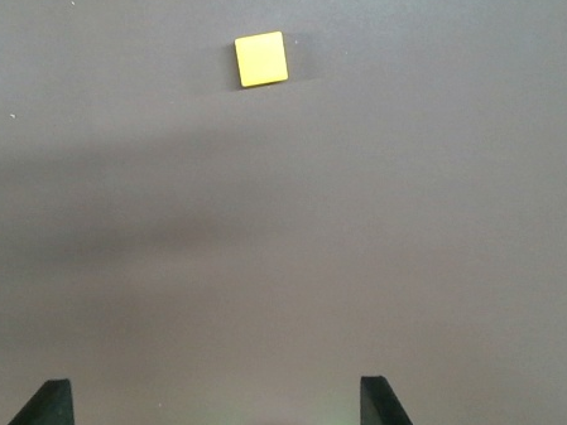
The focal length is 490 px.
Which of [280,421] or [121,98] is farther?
[280,421]

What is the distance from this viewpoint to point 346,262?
25.19 inches

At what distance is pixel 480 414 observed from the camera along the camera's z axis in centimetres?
71.9

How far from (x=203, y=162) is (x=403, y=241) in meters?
0.271

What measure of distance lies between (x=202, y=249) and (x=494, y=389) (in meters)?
0.456

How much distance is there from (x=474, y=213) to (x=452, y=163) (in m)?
0.073

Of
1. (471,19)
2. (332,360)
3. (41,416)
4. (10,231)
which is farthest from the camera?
(332,360)

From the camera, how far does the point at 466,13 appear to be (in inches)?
21.85

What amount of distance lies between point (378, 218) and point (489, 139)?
0.161 m

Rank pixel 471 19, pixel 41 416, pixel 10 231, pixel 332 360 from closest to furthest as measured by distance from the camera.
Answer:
pixel 41 416
pixel 471 19
pixel 10 231
pixel 332 360

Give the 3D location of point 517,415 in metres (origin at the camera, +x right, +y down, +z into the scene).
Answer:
(0.334, 0.292, 0.722)

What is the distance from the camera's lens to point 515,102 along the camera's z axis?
0.588m

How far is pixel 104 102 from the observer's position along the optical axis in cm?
56.5

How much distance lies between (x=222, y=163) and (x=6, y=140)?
0.266 metres

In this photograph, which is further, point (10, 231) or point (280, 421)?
point (280, 421)

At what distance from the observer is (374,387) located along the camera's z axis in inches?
5.55

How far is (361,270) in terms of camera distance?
644 mm

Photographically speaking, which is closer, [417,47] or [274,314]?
[417,47]

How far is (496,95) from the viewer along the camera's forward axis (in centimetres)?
58.4

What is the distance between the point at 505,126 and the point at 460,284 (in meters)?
0.208

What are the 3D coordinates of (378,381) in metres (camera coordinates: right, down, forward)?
(0.027, 0.049, 0.145)

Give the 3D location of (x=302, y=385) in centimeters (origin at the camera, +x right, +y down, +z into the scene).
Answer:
(2.6, 24.4, 69.3)

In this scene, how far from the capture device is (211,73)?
56.1 centimetres
